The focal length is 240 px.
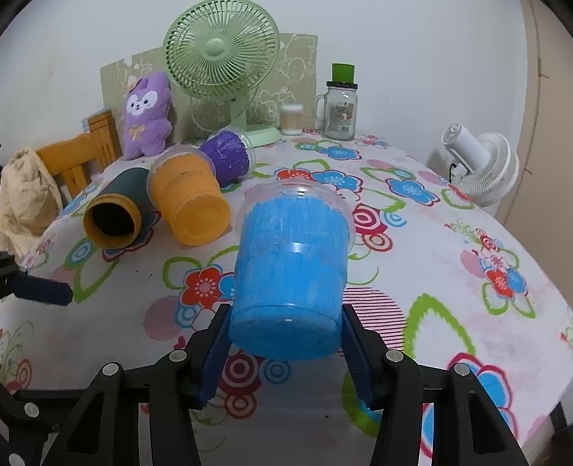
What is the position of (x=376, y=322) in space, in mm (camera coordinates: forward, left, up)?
(141, -60, -58)

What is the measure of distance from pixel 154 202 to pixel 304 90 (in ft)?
1.751

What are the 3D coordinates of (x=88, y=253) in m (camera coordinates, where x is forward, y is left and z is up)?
(0.198, 0.223, -0.018)

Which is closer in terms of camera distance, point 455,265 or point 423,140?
point 455,265

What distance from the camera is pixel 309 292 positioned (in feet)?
0.305

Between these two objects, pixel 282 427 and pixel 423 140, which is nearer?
pixel 282 427

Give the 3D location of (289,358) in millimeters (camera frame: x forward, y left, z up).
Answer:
(107, -1, -62)

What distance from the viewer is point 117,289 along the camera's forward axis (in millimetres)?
160

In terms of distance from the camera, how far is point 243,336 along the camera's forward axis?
0.094m

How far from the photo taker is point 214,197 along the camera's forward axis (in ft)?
0.610

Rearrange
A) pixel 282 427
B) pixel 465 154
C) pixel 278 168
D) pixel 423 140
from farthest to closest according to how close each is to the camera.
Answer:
pixel 423 140 → pixel 465 154 → pixel 278 168 → pixel 282 427

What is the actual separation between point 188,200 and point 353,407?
179 mm

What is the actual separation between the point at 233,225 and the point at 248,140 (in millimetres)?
129

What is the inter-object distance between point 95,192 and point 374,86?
0.751 meters

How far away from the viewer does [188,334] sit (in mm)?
133

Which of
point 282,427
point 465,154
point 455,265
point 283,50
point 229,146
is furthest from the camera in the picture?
point 465,154

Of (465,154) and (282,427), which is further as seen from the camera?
(465,154)

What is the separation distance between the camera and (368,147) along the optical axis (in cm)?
48.5

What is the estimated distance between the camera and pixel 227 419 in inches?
3.58

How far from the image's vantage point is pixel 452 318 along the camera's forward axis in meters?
0.136

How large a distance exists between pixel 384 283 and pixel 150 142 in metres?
0.558

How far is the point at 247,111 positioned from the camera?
22.59 inches

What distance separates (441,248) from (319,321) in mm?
182
